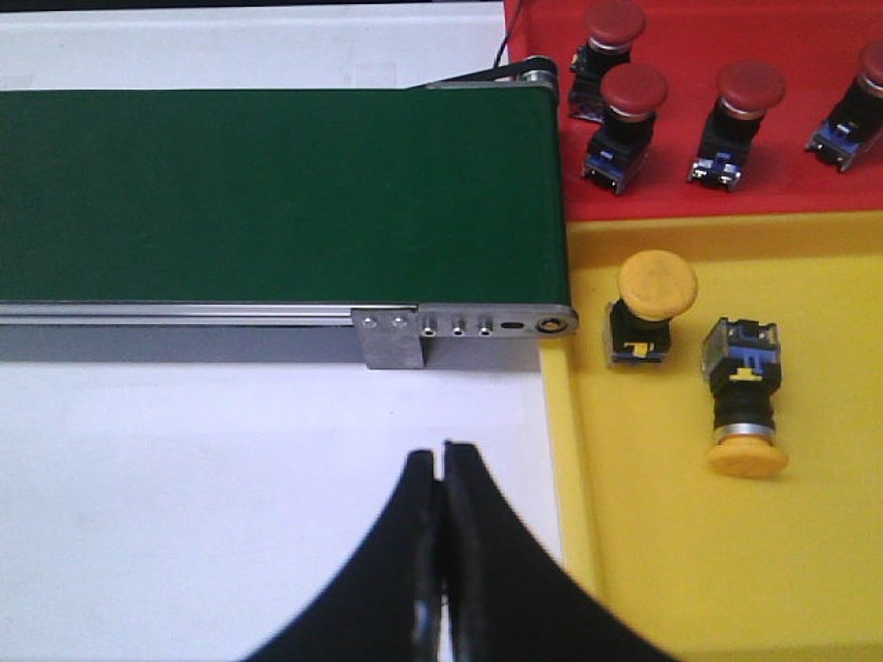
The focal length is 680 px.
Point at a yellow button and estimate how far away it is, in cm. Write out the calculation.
Pixel: (657, 283)
Edge pixels: (621, 296), (693, 272)
Span in the image = sqrt((693 - 621)^2 + (296 - 272)^2) = 76 px
Physical span: about 3.6 cm
Distance from the camera = focal length * physical span / span in the image = 680 * 3.6 / 76 = 32.2 cm
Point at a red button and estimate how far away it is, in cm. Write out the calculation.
Pixel: (749, 83)
Edge pixels: (718, 86), (784, 86)
Span in the image = 784 - 718 = 66 px
Physical span: about 3.6 cm
Distance from the camera = focal length * physical span / span in the image = 680 * 3.6 / 66 = 37.1 cm
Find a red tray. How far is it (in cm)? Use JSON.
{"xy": [814, 40], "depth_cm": 51.4}
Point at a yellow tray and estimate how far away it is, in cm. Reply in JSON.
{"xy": [727, 568], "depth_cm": 33.8}
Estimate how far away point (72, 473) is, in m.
0.379
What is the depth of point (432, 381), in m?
0.398
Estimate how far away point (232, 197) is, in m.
0.377
